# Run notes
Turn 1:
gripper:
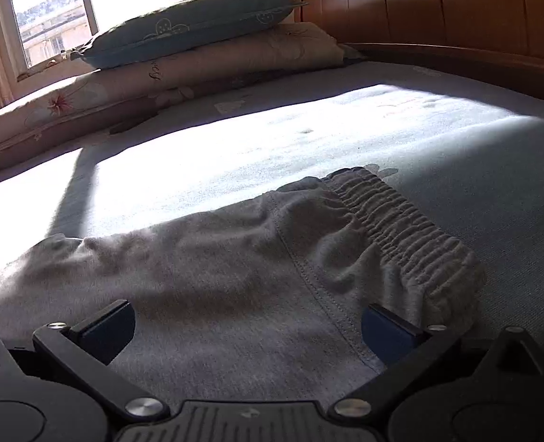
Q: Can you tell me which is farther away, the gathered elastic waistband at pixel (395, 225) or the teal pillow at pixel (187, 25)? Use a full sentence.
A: As for the gathered elastic waistband at pixel (395, 225) and the teal pillow at pixel (187, 25), the farther away is the teal pillow.
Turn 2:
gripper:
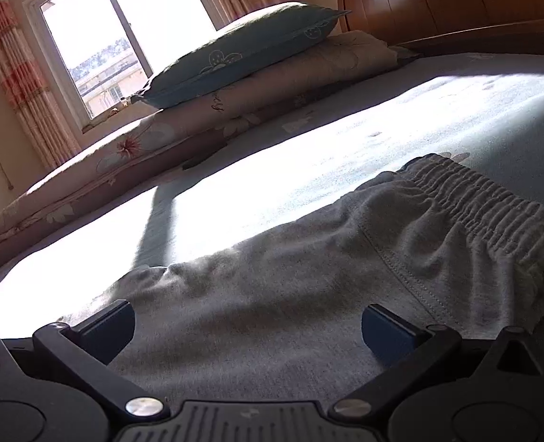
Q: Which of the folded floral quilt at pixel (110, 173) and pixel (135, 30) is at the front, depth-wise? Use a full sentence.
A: Out of the folded floral quilt at pixel (110, 173) and pixel (135, 30), closest to the camera is the folded floral quilt at pixel (110, 173).
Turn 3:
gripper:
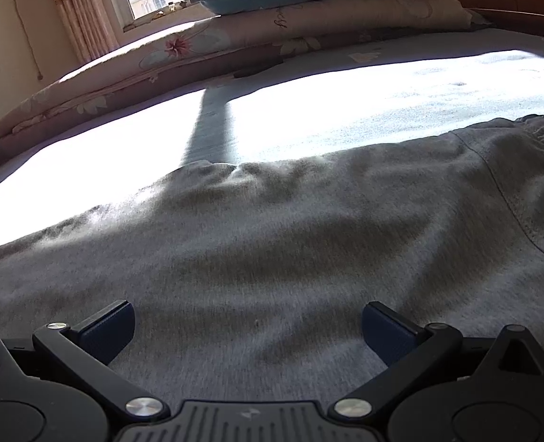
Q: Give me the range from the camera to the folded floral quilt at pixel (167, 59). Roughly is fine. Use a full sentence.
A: From where the picture was taken, the folded floral quilt at pixel (167, 59) is about 979 millimeters away.
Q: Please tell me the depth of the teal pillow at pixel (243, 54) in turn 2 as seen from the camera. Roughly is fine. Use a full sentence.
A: In camera coordinates, the teal pillow at pixel (243, 54) in turn 2 has a depth of 969 millimeters.
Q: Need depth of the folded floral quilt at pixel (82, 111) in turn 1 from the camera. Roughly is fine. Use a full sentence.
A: Relative to the camera, the folded floral quilt at pixel (82, 111) in turn 1 sits at a depth of 936 millimeters.
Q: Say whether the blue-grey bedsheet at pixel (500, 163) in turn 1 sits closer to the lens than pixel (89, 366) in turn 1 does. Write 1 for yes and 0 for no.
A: 0
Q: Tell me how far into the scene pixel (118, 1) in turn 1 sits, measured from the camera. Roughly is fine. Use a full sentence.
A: The picture puts pixel (118, 1) in turn 1 at a depth of 2100 millimeters.
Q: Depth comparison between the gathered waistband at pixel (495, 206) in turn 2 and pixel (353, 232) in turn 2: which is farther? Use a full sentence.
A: Checking the gathered waistband at pixel (495, 206) in turn 2 against pixel (353, 232) in turn 2, the farther from the camera turns out to be pixel (353, 232) in turn 2.
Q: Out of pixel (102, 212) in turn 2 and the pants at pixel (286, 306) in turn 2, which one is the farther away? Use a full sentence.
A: Of pixel (102, 212) in turn 2 and the pants at pixel (286, 306) in turn 2, the one with the larger depth is pixel (102, 212) in turn 2.
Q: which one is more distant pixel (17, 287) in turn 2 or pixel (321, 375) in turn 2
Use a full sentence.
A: When pixel (17, 287) in turn 2 and pixel (321, 375) in turn 2 are compared by camera distance, the farther is pixel (17, 287) in turn 2.
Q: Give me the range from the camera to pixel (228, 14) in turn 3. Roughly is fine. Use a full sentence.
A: Along the camera's viewing axis, pixel (228, 14) in turn 3 is 938 millimeters out.
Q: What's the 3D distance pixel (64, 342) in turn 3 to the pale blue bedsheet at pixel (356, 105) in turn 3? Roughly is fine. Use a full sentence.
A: Measured in 3D, the distance from pixel (64, 342) in turn 3 to the pale blue bedsheet at pixel (356, 105) in turn 3 is 410 millimeters.
